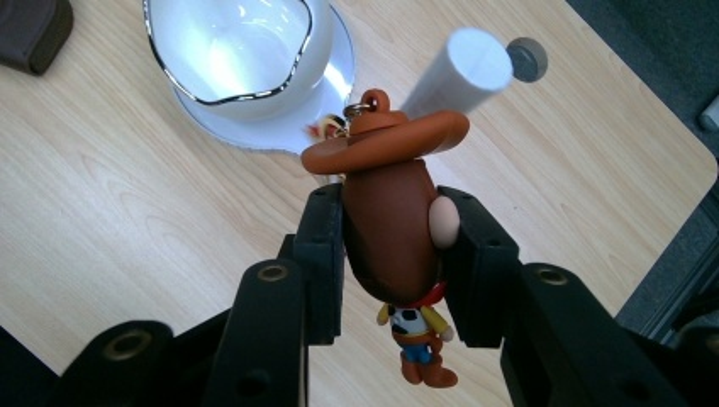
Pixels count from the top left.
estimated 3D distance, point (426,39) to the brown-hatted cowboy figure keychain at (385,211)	0.33 m
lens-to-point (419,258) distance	0.09 m
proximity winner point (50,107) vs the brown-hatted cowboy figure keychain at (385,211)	the brown-hatted cowboy figure keychain at (385,211)
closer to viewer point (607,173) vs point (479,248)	point (479,248)
